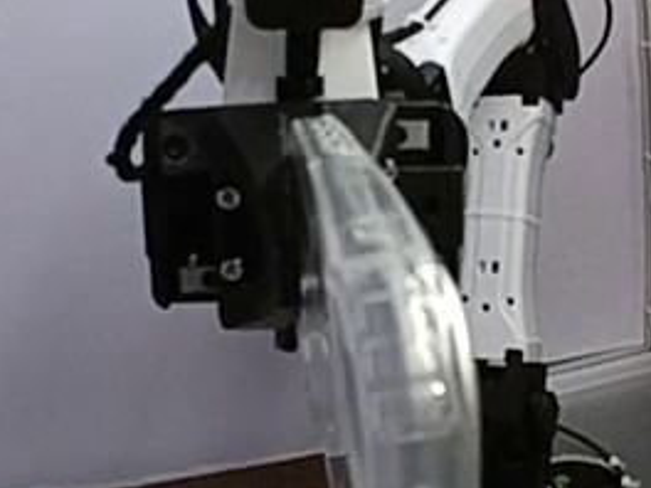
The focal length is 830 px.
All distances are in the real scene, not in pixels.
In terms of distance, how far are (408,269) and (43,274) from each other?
73.4cm

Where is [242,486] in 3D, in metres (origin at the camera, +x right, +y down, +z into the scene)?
(-0.078, 0.224, 0.745)

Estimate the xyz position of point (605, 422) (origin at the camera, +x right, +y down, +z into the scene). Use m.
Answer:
(0.262, 0.168, 0.737)

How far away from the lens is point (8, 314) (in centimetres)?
76.8

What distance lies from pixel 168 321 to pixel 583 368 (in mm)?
425

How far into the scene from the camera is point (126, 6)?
698 mm

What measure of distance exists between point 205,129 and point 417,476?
0.601 ft

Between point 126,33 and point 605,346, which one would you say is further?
point 605,346

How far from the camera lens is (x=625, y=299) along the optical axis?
834 millimetres

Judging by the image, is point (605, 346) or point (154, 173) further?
point (605, 346)

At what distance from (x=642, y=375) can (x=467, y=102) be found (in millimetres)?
465

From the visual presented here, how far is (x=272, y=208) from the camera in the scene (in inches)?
8.45

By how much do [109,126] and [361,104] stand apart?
0.53 metres

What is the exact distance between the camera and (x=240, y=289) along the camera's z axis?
243mm

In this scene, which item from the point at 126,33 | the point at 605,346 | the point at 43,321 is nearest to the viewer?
the point at 126,33

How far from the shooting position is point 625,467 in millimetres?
670

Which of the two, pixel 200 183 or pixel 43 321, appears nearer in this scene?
pixel 200 183

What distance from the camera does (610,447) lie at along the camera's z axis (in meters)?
0.70

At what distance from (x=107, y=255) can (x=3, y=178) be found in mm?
122

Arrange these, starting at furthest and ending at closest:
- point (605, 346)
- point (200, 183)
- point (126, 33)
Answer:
1. point (605, 346)
2. point (126, 33)
3. point (200, 183)

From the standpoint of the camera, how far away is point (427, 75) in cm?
41.1

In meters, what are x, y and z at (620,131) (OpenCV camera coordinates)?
(0.290, -0.112, 0.779)

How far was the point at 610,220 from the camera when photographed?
806 millimetres
